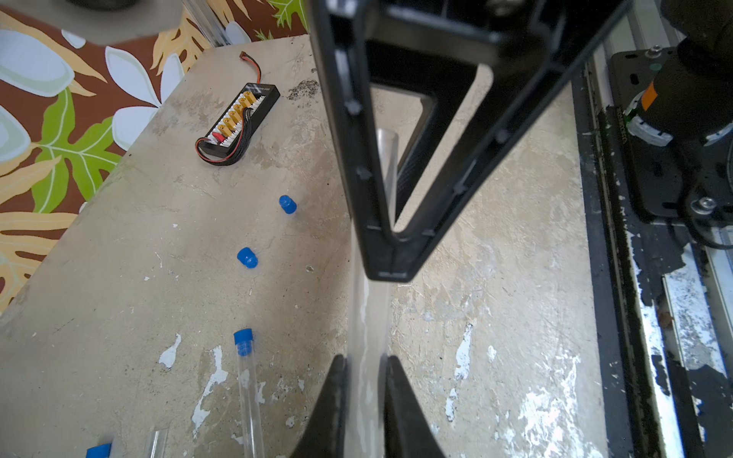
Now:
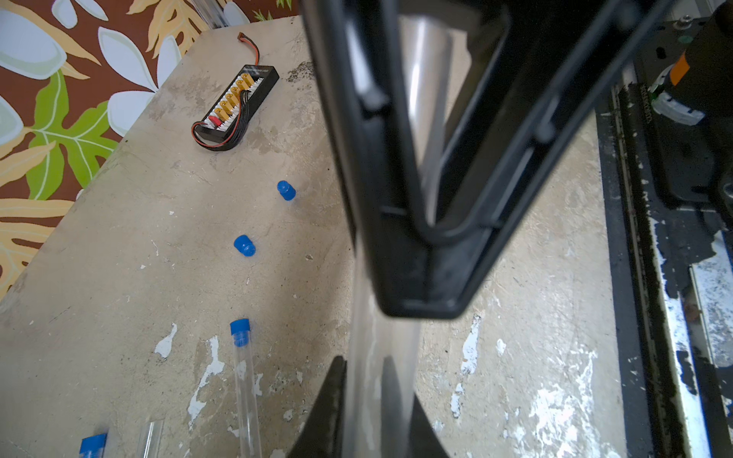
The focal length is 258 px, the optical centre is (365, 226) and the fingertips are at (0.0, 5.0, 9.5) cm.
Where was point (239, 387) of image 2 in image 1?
[242, 396]
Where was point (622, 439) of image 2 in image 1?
[603, 439]
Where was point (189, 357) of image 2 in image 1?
[193, 367]
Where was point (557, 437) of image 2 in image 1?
[545, 438]
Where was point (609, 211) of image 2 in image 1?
[591, 224]
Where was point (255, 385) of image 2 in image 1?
[258, 393]
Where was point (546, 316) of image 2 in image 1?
[533, 324]
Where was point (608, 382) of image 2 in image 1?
[591, 385]
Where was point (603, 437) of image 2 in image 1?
[586, 437]
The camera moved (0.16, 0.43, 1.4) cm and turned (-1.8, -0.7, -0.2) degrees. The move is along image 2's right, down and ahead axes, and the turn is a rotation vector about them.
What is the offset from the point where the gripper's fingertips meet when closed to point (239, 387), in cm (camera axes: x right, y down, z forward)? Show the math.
Match in image 1: (242, 396)
Lens distortion: small
Without the rotation = (242, 396) rotated by (1.8, 0.7, 0.2) degrees = (248, 383)
Shift in x = 248 - 239 = 9 px, too small to triangulate
Depth by eye ≈ 22.7 cm
Right of the camera ≈ -11.1 cm
Down from the camera ≈ 13.4 cm
From the fingertips = (right, down, depth) - fingertips = (-11.1, 13.4, 22.7) - (0.0, 5.0, 9.5) = (-11.1, 8.4, 13.2) cm
Would closing now pinch that exact spot? no
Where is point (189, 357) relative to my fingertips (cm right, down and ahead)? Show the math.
Match in image 1: (193, 367)
Lens distortion: small
Without the rotation = (193, 367) rotated by (1.8, 0.7, 0.2) degrees = (200, 355)
Shift in x = 200 - 189 = 11 px
Pixels from centre = 200 - 365 = -165 px
Depth = (focal length * move right - pixels from centre * move ahead) / shift = (258 * 0.16 - (-165) * 1.4) / 11 = (41.28 - (-231)) / 11 = 272.28 / 11 = 24.8 cm
Right of the camera ≈ -17.0 cm
Down from the camera ≈ 11.8 cm
From the fingertips = (right, down, depth) - fingertips = (-17.0, 11.8, 24.8) - (0.0, 5.0, 9.5) = (-17.0, 6.8, 15.3) cm
Would closing now pinch that exact spot? no
